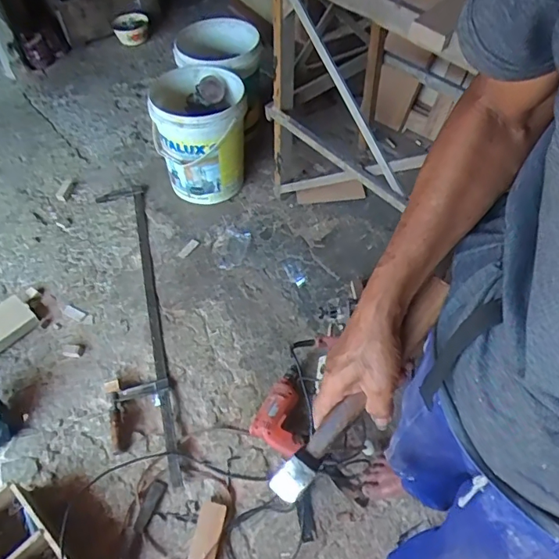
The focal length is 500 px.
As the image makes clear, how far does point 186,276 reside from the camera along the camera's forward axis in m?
1.57

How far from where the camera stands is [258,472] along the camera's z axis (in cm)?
120.9

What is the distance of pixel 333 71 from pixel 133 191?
2.650ft

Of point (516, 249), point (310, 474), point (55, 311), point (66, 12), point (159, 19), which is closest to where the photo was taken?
point (516, 249)

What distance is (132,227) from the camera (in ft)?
5.50

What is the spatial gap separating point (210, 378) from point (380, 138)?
1196 mm

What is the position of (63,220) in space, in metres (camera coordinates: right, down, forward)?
(-0.738, -0.201, 1.717)

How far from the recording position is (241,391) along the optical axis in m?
1.34

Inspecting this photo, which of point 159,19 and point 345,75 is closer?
point 345,75

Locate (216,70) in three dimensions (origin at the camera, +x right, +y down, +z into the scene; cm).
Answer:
(-20.8, -68.5, 164.5)

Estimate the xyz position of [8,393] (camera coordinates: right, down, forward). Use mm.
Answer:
(-736, 311, 1365)

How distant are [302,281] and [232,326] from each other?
0.851ft

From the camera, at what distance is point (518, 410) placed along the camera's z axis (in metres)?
0.37

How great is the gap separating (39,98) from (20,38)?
0.879ft

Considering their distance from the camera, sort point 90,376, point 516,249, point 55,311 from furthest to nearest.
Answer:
point 55,311 > point 90,376 > point 516,249

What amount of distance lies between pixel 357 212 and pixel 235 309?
55.8 cm

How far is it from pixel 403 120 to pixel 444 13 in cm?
113.1

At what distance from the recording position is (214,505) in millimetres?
1157

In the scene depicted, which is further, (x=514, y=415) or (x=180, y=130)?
(x=180, y=130)

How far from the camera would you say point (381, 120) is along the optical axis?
6.335 ft

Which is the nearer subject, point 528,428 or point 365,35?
point 528,428

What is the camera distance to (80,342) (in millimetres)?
1436

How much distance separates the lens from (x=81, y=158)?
6.214 ft
